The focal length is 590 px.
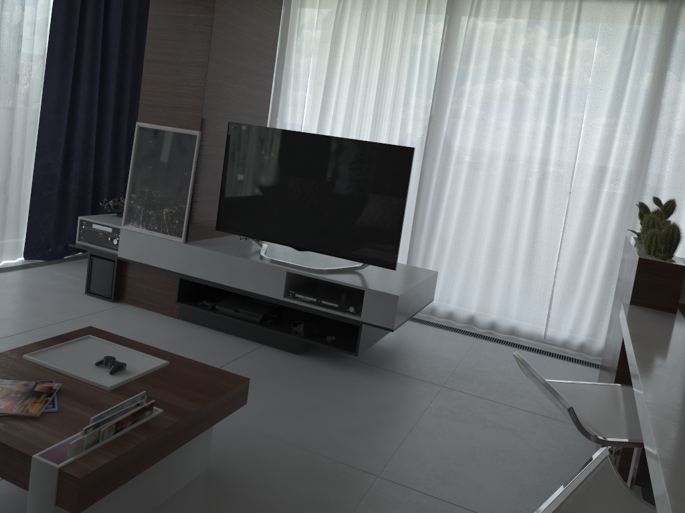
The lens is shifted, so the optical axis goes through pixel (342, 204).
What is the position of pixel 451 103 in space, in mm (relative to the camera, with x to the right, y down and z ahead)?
(837, -776, 4547)

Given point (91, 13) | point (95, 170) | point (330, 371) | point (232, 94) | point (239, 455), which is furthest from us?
point (95, 170)

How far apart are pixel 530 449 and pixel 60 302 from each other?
2.91 meters

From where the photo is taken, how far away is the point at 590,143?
4.15 meters

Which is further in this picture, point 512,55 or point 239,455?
point 512,55

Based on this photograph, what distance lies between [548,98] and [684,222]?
48.7 inches

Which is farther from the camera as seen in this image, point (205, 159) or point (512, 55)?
point (512, 55)

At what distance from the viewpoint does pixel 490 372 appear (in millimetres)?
3619

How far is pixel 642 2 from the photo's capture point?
396 cm

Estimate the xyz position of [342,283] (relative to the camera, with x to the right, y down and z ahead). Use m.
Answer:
(0.00, 0.44, 3.25)

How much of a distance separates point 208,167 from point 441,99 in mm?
1877

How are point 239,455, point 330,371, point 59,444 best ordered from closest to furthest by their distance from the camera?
point 59,444, point 239,455, point 330,371

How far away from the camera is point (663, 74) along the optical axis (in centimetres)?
392

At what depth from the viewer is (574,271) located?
4194mm

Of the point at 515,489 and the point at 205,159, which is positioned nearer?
the point at 515,489

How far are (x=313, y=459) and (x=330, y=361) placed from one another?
1.07 meters

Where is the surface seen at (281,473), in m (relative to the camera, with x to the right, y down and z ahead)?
(-0.23, 1.02, 2.23)

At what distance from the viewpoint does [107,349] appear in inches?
90.0

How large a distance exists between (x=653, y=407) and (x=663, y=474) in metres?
0.35

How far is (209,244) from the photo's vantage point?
3.74m

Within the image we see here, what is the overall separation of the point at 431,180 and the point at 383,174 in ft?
4.48

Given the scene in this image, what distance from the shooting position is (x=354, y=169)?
3.42m

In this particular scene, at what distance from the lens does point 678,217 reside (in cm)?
394
